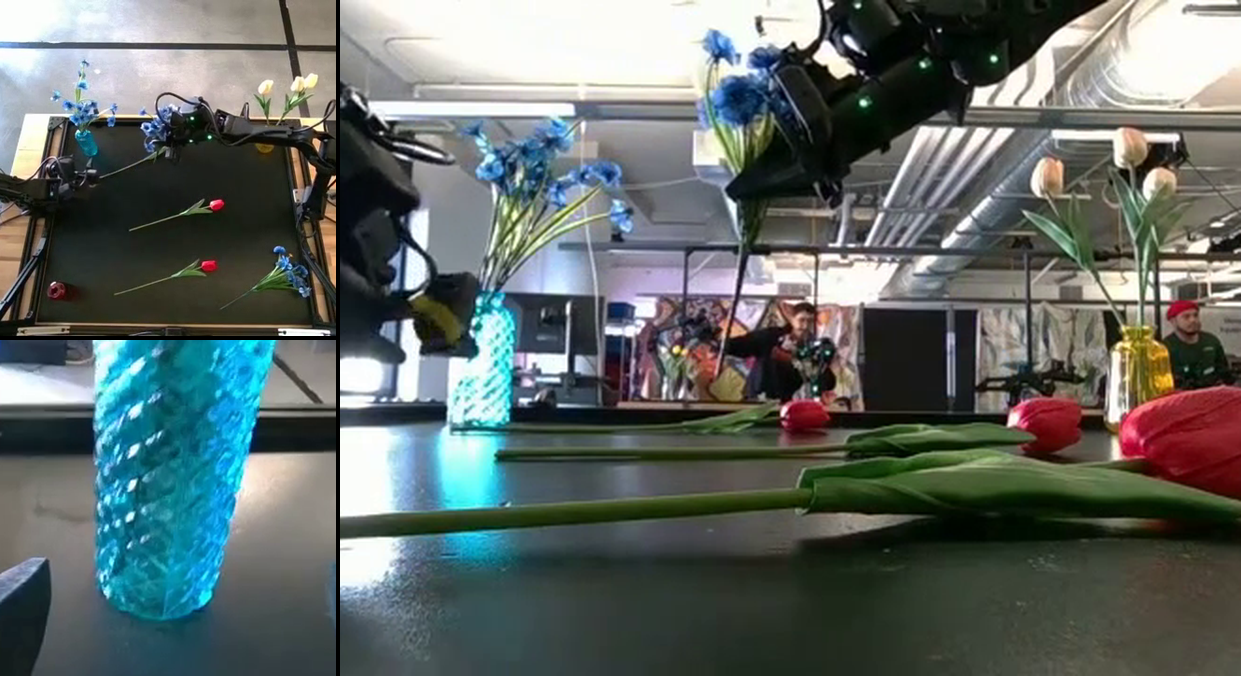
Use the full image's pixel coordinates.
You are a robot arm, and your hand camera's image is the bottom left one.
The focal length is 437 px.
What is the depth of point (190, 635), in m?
0.174
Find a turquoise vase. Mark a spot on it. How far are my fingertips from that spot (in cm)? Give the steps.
Where the fingertips would meet: at (195, 582), depth ≈ 11.0 cm
Turquoise vase: at (176, 463), depth ≈ 13.0 cm
Forward = object depth − fingertip depth = 13.0 − 11.0 = 2.0 cm
Right of the fingertips ≈ -0.4 cm
Down from the fingertips ≈ -3.2 cm
Straight-line distance = √(forward² + right² + down²) = √(2.0² + (-0.4)² + (-3.2)²) = 3.8 cm
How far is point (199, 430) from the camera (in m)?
0.124
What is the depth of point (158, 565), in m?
0.157
